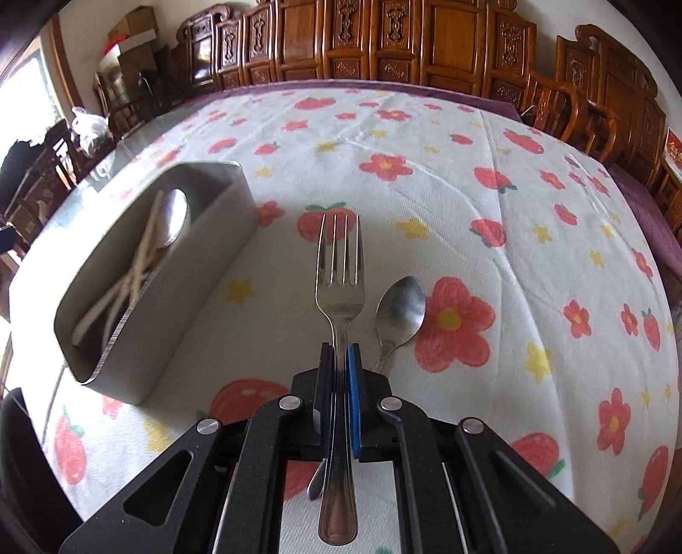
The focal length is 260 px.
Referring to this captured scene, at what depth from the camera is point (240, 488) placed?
0.043m

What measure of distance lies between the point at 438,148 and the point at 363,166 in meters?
0.110

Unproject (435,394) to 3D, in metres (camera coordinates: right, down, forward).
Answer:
(0.056, 0.062, 0.136)

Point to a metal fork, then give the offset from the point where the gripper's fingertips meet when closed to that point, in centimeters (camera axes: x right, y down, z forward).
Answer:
(340, 301), offset (0.0, -2.9, 1.0)

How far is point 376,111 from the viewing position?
1.177 ft

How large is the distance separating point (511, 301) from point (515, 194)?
0.480 feet

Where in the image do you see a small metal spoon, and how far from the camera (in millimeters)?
(401, 309), 156 millimeters

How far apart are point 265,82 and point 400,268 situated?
142.8cm

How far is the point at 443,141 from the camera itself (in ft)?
0.960

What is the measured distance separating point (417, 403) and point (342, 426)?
6.4 centimetres

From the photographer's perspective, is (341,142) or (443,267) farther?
(341,142)

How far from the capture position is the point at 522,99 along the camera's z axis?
0.654m

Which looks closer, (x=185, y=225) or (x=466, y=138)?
(x=185, y=225)

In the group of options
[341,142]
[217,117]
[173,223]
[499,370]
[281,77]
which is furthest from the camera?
[281,77]

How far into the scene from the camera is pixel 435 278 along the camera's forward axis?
0.587 ft

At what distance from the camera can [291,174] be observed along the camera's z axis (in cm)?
26.4

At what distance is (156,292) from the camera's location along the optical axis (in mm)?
135

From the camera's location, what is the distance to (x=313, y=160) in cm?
27.7

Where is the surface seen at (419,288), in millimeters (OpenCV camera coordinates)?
(49, 0, 157)
